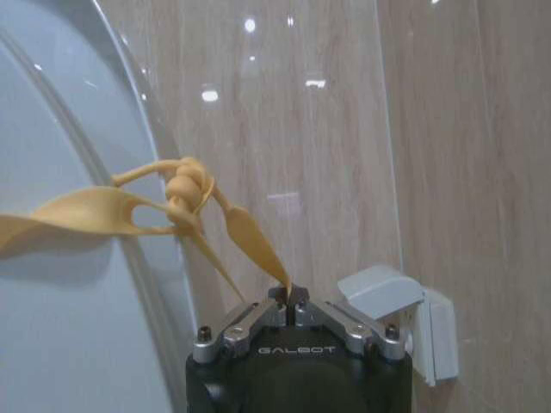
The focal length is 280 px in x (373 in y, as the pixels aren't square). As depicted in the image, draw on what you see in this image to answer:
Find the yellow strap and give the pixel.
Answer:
[185, 212]

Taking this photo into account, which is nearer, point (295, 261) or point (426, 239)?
point (426, 239)

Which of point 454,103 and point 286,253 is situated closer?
point 454,103

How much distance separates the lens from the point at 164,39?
0.57m

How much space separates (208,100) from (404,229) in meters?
0.43

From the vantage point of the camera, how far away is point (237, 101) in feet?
1.84

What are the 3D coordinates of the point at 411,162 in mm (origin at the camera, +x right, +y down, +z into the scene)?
(237, -63, 501)

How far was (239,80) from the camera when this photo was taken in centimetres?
56.6

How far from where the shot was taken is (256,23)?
57.6 cm

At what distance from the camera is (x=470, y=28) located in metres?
0.34

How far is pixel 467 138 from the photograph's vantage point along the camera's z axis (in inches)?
14.19

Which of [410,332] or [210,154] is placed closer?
[410,332]

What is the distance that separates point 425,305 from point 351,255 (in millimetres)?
148

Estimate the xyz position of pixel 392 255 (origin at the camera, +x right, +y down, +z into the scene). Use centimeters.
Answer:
(21.5, 6.7, 53.0)

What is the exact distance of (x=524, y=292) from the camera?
293mm

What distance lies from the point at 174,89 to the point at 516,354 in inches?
24.38

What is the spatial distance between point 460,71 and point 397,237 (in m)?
0.24

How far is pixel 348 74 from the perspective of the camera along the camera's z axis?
22.21 inches
